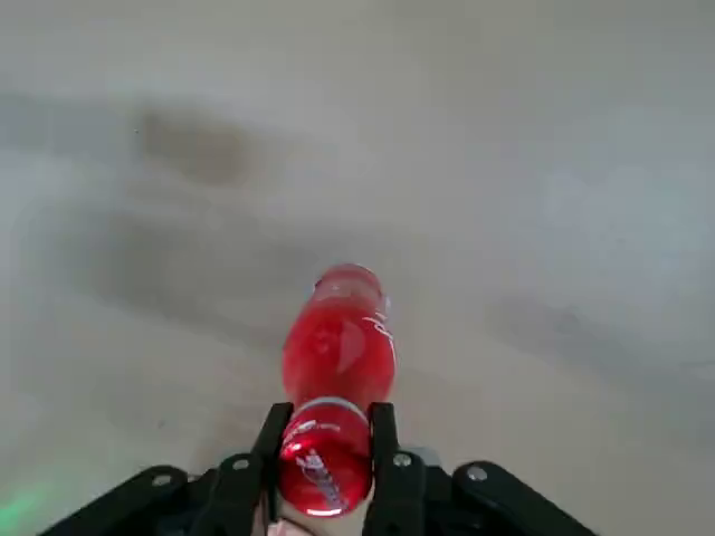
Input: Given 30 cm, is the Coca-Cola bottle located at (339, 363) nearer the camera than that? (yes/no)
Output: Yes.
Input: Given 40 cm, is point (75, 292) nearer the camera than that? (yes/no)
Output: No.
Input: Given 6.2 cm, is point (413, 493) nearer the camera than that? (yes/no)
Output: No.
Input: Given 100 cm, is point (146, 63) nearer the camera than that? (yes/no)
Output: Yes.
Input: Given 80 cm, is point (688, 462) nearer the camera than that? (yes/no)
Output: Yes.
